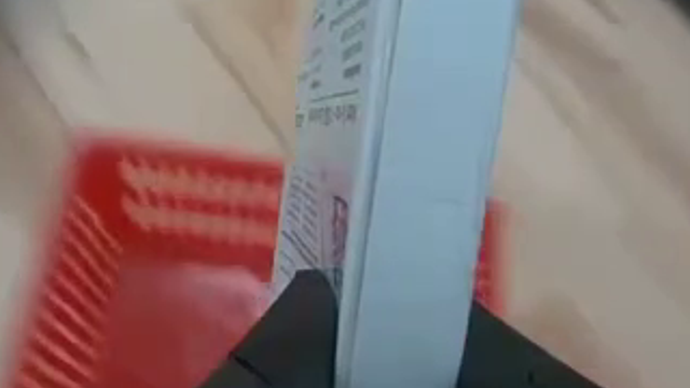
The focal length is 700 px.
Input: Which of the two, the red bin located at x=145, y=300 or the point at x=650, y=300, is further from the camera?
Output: point at x=650, y=300
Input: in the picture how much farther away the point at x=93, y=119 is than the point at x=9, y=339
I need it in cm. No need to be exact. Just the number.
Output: 5
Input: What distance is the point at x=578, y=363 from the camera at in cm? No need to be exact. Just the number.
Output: 29
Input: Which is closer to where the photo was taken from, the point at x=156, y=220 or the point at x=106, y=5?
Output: point at x=156, y=220
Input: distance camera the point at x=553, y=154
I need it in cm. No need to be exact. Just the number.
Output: 33
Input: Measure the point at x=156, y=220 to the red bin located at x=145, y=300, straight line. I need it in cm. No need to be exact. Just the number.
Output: 3
